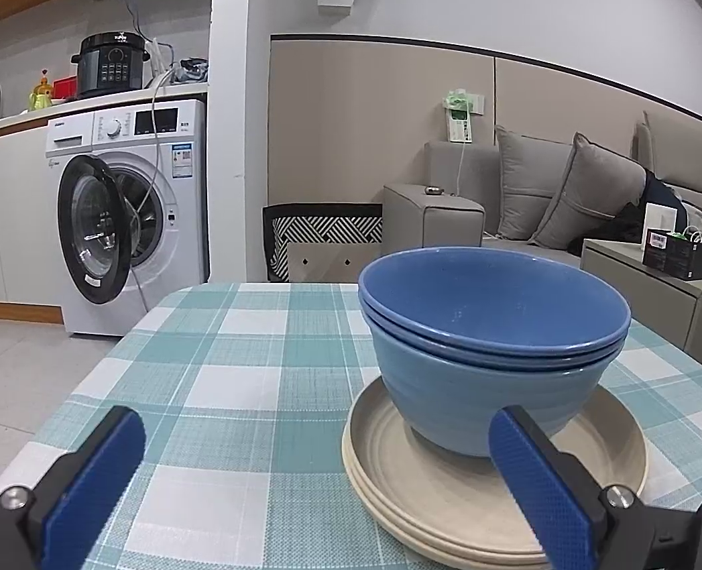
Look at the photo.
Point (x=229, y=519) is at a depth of 7.9 inches.
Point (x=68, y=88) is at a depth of 56.8 inches.
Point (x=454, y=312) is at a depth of 12.2 inches.
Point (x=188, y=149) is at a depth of 46.7 inches.
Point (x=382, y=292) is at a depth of 10.4 inches.
